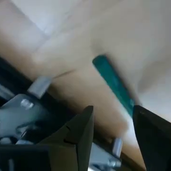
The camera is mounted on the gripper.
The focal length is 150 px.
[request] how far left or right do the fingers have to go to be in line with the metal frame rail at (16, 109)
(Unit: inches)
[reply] Left: 3.2 in.
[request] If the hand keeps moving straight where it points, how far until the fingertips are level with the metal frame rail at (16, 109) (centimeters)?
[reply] ~2.2 cm.
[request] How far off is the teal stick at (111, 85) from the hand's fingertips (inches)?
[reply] ~0.9 in.
